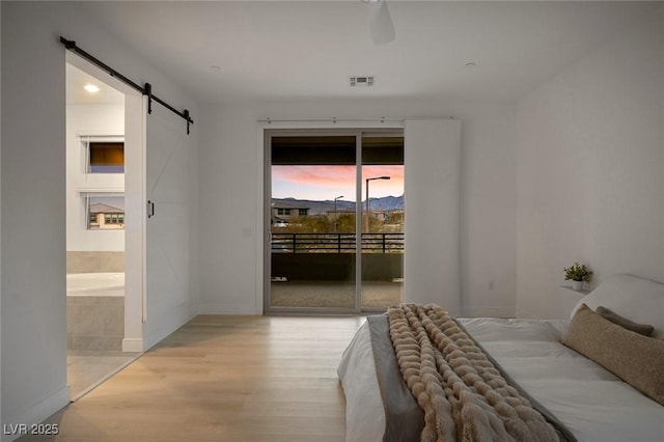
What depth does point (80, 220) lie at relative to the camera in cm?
458

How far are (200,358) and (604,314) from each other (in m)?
3.05

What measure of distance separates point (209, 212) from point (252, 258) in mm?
817

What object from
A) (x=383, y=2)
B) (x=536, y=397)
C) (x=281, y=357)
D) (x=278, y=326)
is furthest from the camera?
(x=278, y=326)

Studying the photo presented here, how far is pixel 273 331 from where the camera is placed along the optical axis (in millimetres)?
4242

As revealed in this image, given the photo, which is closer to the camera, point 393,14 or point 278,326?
point 393,14

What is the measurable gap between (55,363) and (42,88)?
1.71 metres

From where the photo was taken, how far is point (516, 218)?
4.87 meters

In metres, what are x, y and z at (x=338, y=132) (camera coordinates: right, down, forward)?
(0.09, -1.14, 5.05)

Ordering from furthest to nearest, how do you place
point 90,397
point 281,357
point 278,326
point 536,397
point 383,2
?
point 278,326 > point 281,357 > point 90,397 > point 383,2 > point 536,397

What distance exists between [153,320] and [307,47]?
291 centimetres

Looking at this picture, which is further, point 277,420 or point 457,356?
point 277,420

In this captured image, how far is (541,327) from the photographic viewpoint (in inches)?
109

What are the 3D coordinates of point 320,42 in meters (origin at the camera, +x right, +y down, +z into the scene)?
(-0.10, -1.47, 3.24)

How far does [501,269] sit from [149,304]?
3998mm

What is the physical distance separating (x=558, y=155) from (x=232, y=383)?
143 inches

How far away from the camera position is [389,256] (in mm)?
5148

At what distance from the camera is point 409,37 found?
316 centimetres

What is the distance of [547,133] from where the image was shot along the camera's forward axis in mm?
4129

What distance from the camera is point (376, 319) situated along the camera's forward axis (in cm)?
292

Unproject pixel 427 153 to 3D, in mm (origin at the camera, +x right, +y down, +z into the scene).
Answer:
(1175, -832, 4828)

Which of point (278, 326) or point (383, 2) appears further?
point (278, 326)

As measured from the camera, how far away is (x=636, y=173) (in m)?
2.88
